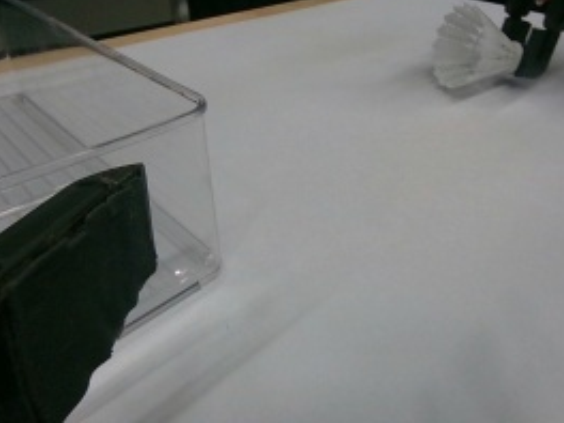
Does the white plastic shuttlecock at <477, 54> measure wider than 2.3 centimetres across? Write 1 for yes and 0 for no.
1

What's the camera depth reading for the white plastic shuttlecock at <477, 54>, in centimeters?
36 centimetres

